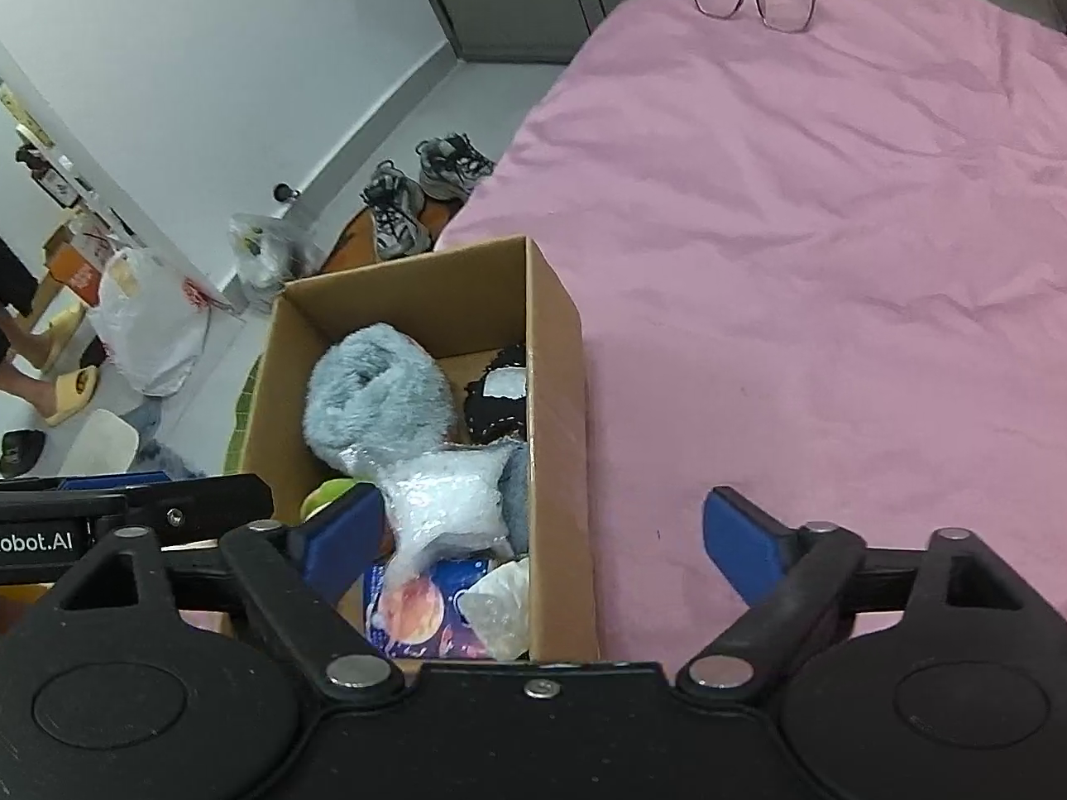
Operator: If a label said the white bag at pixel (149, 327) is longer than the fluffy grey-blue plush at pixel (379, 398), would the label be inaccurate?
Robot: no
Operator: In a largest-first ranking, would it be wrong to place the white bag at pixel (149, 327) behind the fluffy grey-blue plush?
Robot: yes
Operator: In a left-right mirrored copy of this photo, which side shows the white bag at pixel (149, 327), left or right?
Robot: right
